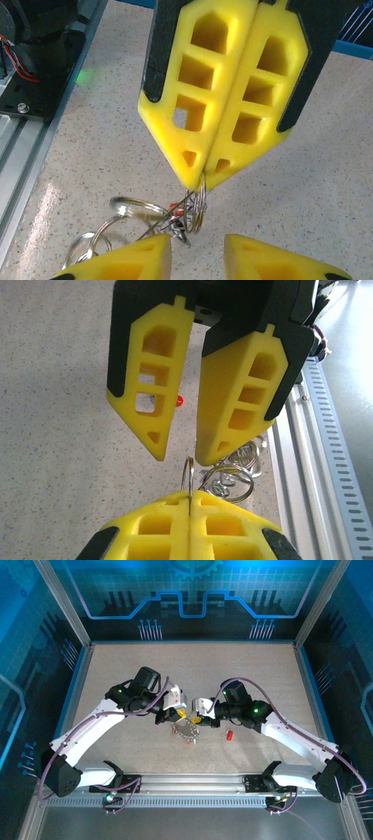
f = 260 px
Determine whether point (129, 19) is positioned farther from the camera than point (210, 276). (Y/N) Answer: Y
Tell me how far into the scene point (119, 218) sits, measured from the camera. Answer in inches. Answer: around 10.7 in
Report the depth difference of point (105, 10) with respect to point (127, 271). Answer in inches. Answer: around 18.3 in
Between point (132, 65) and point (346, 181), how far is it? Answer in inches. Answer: around 16.0 in
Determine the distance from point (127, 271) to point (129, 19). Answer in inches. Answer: around 21.7 in
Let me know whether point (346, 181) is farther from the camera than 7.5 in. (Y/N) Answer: Y
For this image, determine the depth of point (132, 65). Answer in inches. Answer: around 18.1 in
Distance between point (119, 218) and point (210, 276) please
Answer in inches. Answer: around 4.8 in
